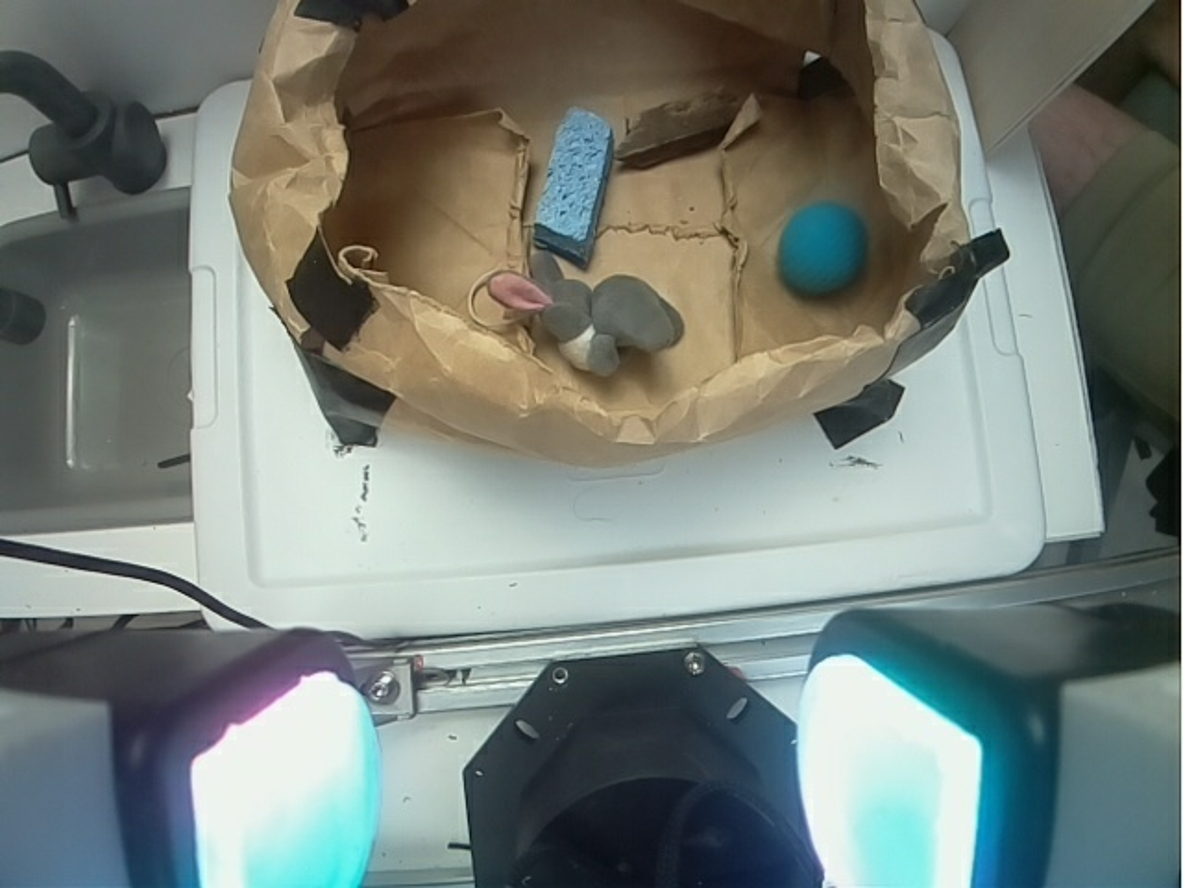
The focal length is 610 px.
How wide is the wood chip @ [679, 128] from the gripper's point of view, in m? around 0.026m
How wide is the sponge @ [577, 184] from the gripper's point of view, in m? around 0.029m
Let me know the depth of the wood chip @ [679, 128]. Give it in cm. around 29.5cm
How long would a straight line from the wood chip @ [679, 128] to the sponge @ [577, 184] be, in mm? around 61mm
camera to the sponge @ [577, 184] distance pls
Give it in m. around 0.285m
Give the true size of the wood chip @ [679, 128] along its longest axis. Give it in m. around 0.063m
